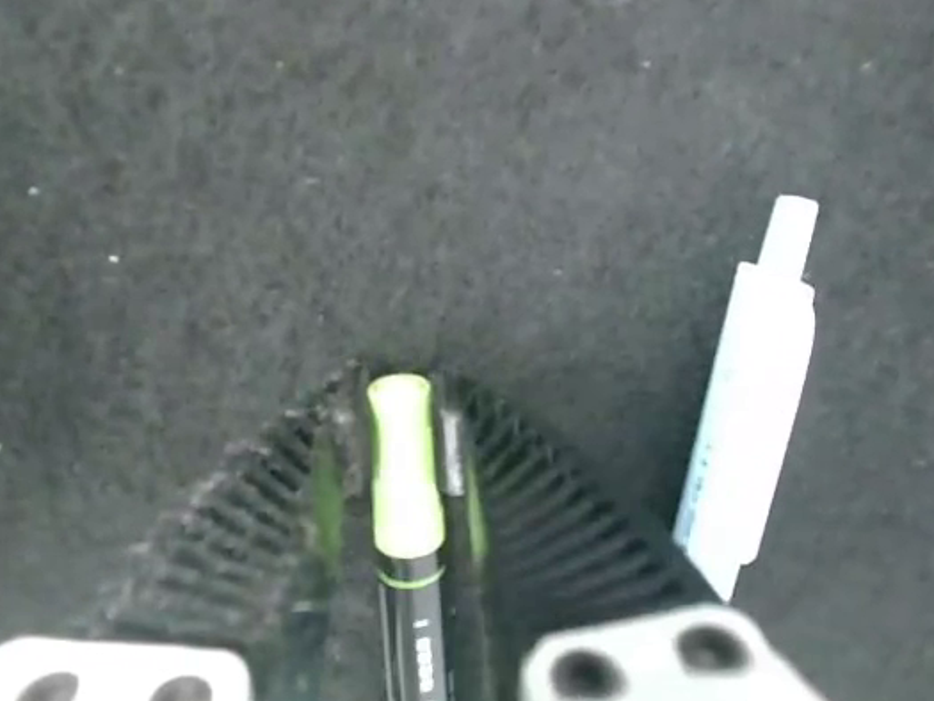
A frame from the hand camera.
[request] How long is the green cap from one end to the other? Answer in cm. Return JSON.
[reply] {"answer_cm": 2.9}
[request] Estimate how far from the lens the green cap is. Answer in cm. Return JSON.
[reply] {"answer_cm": 12.4}
